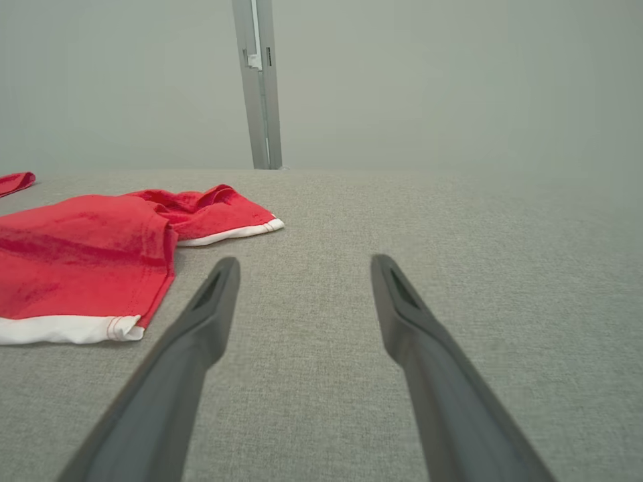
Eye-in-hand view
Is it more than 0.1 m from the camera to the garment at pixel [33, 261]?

Yes

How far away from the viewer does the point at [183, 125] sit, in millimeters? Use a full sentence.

Seen from the camera, the point at [183, 125] lies at a depth of 755 mm.

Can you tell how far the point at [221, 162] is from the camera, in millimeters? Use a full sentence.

The depth of the point at [221, 162] is 804 mm.

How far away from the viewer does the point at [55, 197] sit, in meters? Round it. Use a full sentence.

The point at [55, 197] lies at roughly 0.39 m from the camera.

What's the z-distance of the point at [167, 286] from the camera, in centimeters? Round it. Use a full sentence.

In this image, the depth of the point at [167, 286] is roughly 25 cm.

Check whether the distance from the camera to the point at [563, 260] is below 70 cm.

Yes

